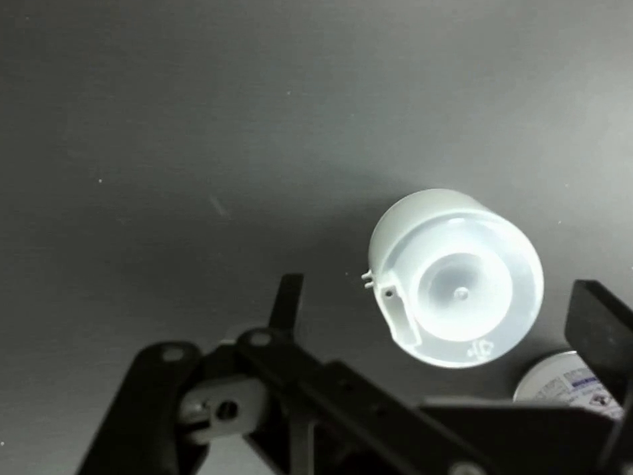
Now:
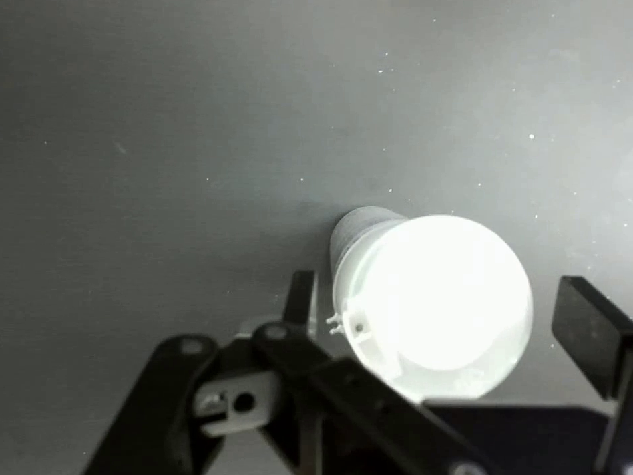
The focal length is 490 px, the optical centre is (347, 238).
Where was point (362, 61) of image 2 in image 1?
out of view
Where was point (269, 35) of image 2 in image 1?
[493, 61]
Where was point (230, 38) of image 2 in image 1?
[428, 56]
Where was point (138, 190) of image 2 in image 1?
[238, 274]
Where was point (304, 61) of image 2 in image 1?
[541, 112]
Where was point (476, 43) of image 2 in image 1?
out of view
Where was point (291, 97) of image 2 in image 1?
[505, 168]
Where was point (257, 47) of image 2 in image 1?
[469, 78]
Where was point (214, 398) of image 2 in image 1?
on the gripper
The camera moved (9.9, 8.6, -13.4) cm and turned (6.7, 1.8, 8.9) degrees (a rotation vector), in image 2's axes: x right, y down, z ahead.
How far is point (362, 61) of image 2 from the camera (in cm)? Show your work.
In image 1: out of view, so can't triangulate
Depth ≈ 35.3 cm
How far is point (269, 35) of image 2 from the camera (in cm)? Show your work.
In image 1: (493, 61)
Lens distortion: small
Without the rotation = (493, 61) rotated by (-6.7, -1.8, -8.9) degrees = (448, 106)
Disparity in x = 448 − 269 = 179 px
Pixels from centre = 448 − 347 = 101 px
Depth = (focal length × move right − pixels from centre × move ahead) ÷ disparity = (490 × 9.9 − 101 × (-13.4)) ÷ 179 = (4851 − (-1353.4)) ÷ 179 = 6204.4 ÷ 179 = 34.7 cm
